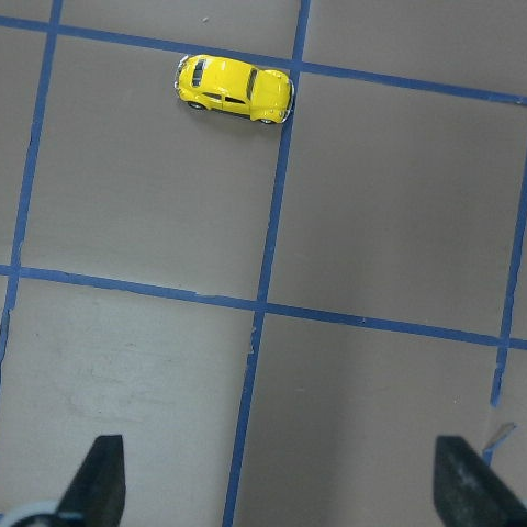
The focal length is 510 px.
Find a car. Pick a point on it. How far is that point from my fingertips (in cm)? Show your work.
Where the fingertips would meet: pixel (275, 448), depth ≈ 16.0 cm
Car: pixel (209, 82), depth ≈ 46.0 cm
Forward = object depth - fingertip depth = 46.0 - 16.0 = 30.0 cm
Right of the fingertips ≈ -3.6 cm
Down from the fingertips ≈ -22.3 cm
Straight-line distance = √(forward² + right² + down²) = √(30.0² + (-3.6)² + (-22.3)²) = 37.6 cm
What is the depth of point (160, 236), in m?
0.496
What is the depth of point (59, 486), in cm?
49.1
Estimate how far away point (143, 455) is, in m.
0.493
